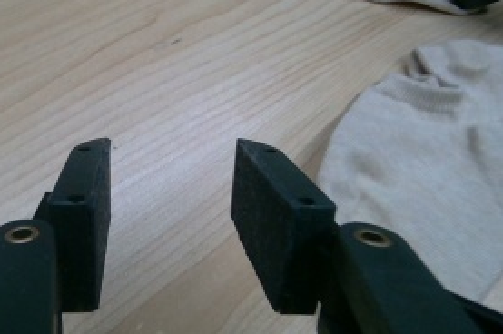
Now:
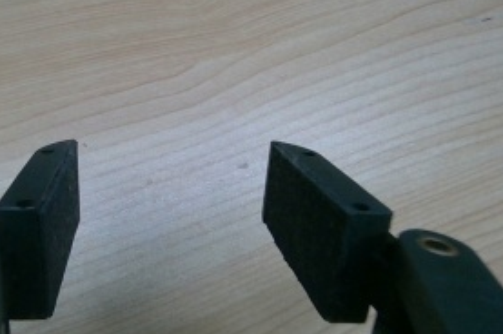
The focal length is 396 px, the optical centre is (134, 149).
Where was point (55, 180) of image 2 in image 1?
on the gripper
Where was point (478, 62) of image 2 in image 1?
[165, 86]
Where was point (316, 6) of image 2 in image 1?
[18, 56]
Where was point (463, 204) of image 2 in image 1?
[137, 240]
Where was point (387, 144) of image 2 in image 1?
hidden
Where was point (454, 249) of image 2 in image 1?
on the gripper
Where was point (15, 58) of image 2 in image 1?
out of view
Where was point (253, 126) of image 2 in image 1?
out of view
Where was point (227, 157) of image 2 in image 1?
out of view
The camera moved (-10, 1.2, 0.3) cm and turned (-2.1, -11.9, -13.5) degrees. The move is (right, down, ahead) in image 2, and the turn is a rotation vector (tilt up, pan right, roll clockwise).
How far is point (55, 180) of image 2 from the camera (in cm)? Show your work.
Same point in image 1: it moves with the camera, so can't triangulate
Depth ~ 8.3 cm
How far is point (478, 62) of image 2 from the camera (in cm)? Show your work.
Same point in image 1: (165, 86)
Lens distortion: small
With the camera's turn undone = (165, 86) rotated by (2.1, 11.9, 13.5) degrees = (267, 88)
Parallax in x = 267 - 478 = -211 px
Pixels from centre = 267 - 134 = 133 px
Depth = (focal length * move right - pixels from centre * move ahead) / parallax = (396 * (-10) - 133 * 0.3) / (-211) = (-3960 - 39.9) / (-211) = -3999.9 / (-211) = 19.0 cm
